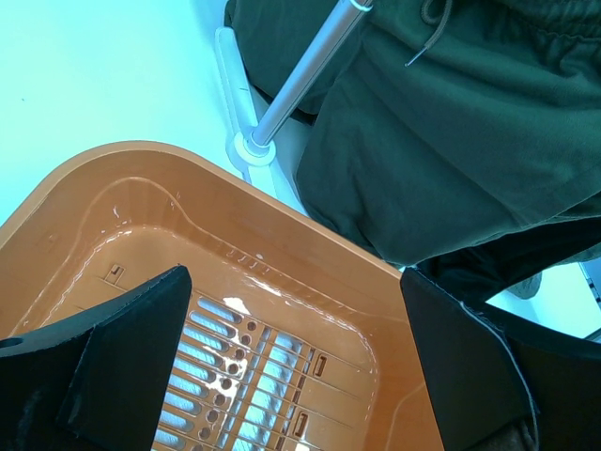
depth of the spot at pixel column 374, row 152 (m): 0.389
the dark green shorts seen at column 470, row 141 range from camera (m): 0.294
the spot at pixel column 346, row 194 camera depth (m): 0.451
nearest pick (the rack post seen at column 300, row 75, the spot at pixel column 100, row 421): spot at pixel column 100, row 421
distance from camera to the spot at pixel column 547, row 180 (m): 0.268
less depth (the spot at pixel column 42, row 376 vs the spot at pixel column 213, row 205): spot at pixel column 42, row 376
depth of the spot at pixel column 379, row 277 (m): 0.324
